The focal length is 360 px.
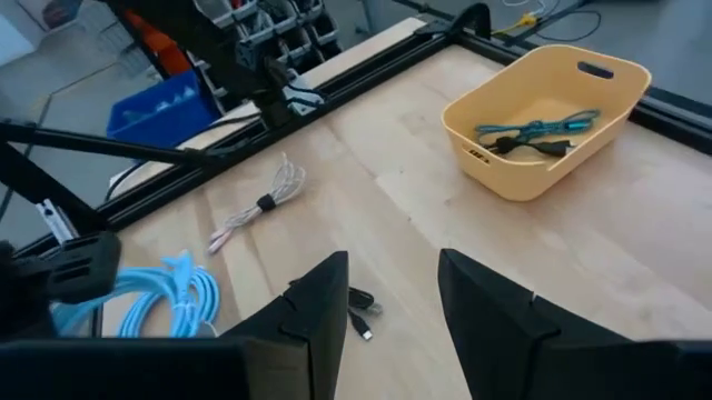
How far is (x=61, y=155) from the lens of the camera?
295.3 cm

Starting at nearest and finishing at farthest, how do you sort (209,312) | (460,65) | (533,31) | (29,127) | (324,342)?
(324,342) < (209,312) < (29,127) < (460,65) < (533,31)

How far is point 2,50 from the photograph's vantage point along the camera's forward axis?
14.810 ft

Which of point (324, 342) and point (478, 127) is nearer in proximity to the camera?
point (324, 342)

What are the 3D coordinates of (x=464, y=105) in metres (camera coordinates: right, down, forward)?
(0.135, -0.123, 0.451)

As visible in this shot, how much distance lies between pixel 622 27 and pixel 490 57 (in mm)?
2010

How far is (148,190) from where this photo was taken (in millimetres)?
639

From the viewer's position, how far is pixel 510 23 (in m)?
2.375

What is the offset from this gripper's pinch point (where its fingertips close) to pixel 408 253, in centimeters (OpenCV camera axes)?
(4.9, 4.1, 30.8)

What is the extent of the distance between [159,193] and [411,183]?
1.434ft

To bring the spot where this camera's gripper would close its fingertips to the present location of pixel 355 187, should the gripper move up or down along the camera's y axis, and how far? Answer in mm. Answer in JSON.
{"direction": "up", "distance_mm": 40}

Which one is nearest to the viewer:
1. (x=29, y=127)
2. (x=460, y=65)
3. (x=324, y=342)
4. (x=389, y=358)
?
(x=324, y=342)

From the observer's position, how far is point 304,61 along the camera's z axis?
2266 mm

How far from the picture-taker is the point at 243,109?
762mm

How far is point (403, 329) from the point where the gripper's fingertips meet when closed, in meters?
0.278

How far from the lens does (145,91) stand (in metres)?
2.269

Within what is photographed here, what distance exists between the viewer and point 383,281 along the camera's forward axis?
0.403 m

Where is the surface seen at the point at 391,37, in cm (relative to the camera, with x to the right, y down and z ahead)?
(7.3, -35.7, 77.4)

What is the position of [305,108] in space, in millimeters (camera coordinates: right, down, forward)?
(-94, -171, 652)

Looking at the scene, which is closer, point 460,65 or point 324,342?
point 324,342

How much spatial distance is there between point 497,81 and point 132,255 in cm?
59.5

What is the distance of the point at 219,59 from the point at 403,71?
33.6 cm

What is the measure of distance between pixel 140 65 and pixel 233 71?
231.2 cm

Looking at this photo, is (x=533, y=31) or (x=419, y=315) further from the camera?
(x=533, y=31)

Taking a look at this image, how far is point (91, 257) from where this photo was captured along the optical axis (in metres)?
0.255

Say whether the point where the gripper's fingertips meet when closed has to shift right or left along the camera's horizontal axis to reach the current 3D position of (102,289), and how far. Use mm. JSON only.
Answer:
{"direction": "left", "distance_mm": 186}

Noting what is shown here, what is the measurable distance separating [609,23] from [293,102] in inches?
89.48
